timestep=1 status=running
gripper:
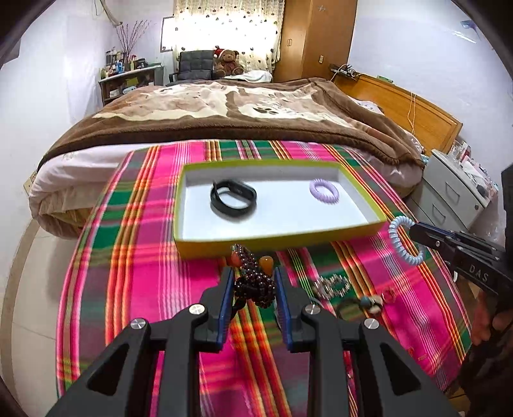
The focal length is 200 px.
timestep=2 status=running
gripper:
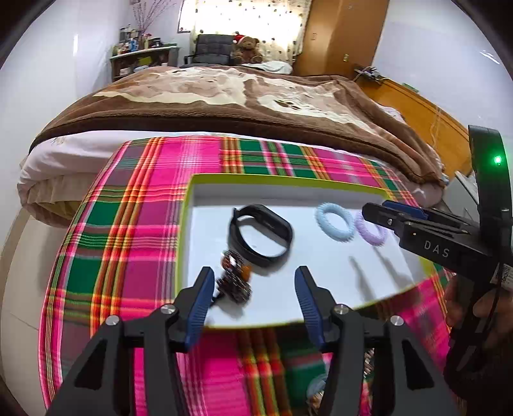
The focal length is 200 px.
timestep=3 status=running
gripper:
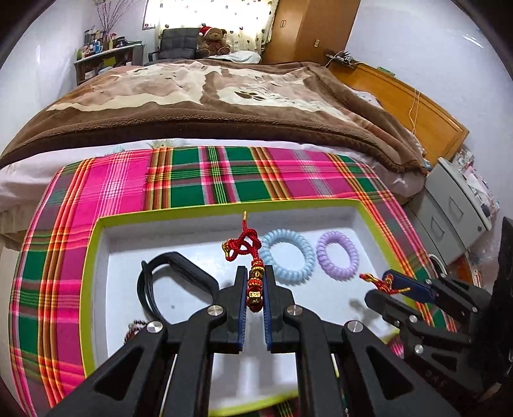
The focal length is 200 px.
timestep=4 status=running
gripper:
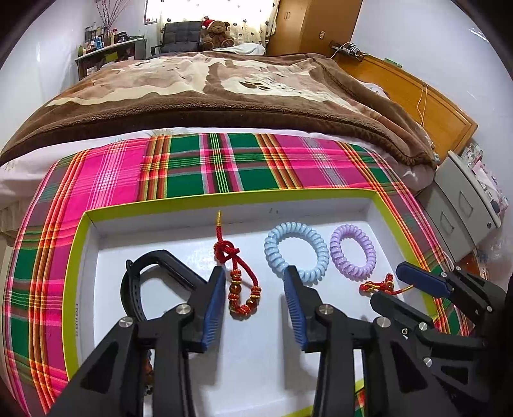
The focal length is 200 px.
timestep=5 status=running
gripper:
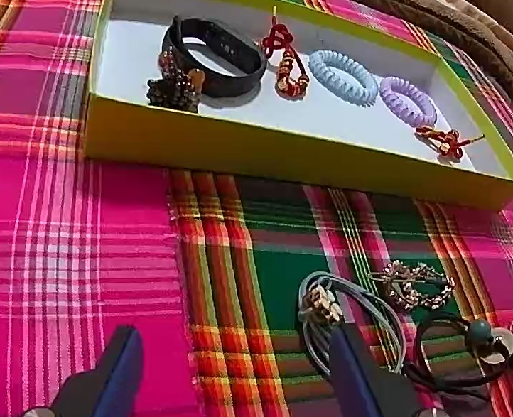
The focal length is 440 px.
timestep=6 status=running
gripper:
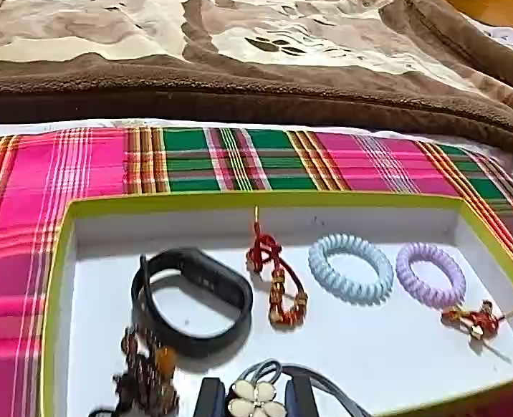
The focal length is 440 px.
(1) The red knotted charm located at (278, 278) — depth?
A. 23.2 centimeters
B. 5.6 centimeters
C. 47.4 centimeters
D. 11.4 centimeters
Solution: A.
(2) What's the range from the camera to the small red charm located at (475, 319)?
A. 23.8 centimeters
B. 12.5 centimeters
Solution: A.
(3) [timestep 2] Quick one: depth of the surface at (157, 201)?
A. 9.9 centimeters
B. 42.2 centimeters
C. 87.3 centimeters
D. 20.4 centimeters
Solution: D.
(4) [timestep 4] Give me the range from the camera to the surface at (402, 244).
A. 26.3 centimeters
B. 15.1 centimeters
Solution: B.
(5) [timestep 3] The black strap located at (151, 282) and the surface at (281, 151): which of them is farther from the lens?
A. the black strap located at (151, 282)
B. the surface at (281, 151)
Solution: B.
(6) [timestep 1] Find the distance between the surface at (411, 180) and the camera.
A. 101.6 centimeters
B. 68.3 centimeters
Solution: B.
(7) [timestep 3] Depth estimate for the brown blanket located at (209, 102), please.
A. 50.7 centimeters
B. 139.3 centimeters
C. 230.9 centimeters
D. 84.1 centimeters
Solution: A.
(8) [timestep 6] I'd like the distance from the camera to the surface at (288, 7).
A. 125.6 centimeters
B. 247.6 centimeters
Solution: A.
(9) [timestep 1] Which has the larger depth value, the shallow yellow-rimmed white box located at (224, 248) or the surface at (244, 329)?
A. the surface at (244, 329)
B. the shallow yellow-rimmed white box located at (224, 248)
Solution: B.
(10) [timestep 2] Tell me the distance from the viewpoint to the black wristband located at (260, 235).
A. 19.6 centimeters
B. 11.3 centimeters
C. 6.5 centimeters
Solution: A.
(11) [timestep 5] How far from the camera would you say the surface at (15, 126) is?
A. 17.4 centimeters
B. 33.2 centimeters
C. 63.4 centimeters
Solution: A.
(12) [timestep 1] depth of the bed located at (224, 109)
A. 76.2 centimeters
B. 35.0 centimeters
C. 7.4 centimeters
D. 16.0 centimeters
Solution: A.
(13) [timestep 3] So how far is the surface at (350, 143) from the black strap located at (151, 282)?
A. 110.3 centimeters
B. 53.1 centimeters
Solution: B.
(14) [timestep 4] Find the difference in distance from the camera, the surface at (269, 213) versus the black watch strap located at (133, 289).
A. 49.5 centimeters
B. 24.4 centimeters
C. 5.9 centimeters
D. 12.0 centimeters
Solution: C.
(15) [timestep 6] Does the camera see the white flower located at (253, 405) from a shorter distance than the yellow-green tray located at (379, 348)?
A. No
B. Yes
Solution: B.
